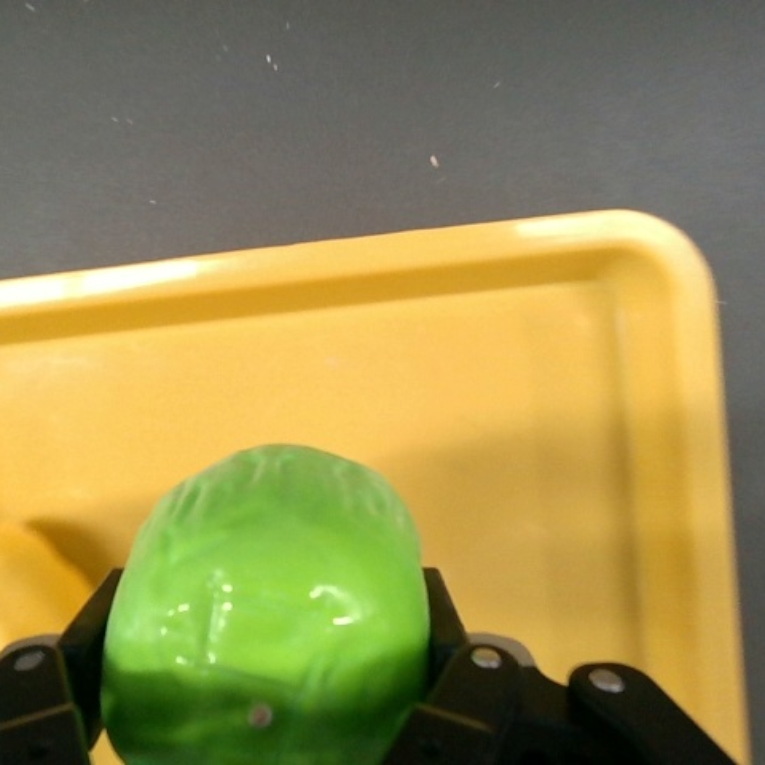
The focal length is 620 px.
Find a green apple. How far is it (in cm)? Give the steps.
Pixel: (268, 615)
Edges: (112, 604), (426, 604)
Size in the image = 426 - 112 = 314 px
True size: about 6.3 cm
Depth = focal length * true size / size in the image = 620 * 6.3 / 314 = 12.4 cm
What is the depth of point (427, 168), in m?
0.261
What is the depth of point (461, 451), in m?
0.265
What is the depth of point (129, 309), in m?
0.260
